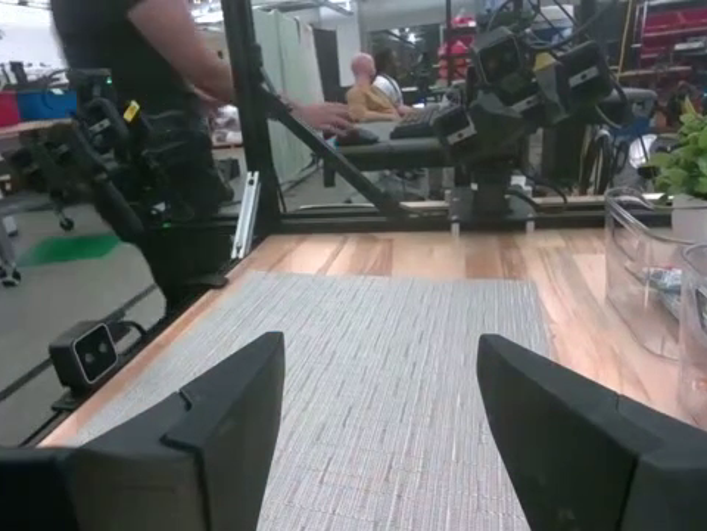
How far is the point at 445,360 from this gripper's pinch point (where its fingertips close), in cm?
33.1

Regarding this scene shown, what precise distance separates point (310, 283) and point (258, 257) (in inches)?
5.67

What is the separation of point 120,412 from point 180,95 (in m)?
0.740

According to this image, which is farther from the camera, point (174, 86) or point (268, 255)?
point (174, 86)

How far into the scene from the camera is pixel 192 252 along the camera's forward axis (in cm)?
85.0

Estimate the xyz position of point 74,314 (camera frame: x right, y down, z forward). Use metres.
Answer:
(-1.337, 0.237, 2.230)

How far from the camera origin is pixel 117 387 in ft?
1.358

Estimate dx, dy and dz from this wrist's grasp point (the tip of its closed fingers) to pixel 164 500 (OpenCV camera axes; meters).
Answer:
(-0.026, 0.005, -0.061)

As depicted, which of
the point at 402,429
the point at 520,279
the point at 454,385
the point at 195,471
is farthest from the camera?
the point at 520,279

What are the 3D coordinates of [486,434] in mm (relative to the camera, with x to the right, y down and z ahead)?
(93, 118, 336)

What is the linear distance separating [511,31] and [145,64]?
27.35 inches

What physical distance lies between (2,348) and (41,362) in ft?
0.937

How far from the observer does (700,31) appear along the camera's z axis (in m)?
2.906

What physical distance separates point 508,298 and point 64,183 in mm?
634

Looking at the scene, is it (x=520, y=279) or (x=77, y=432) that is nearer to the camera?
(x=77, y=432)

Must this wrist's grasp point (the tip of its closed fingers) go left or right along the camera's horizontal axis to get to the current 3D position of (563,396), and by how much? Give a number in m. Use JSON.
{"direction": "right", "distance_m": 0.026}

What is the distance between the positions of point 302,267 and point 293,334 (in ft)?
0.614

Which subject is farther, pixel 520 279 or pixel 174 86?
pixel 174 86

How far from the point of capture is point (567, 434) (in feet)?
0.236

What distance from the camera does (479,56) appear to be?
21.30 inches

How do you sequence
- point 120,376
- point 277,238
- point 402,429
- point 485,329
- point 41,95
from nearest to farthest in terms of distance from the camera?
point 402,429 < point 120,376 < point 485,329 < point 277,238 < point 41,95

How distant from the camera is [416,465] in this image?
1.027ft

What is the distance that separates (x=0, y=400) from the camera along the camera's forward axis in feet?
5.320

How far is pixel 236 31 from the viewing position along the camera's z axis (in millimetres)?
696

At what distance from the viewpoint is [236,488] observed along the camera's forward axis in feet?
0.234

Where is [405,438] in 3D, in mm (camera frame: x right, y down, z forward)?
(36, 122, 337)

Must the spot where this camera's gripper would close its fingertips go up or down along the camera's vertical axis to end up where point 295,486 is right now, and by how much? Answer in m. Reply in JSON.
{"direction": "down", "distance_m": 0.121}
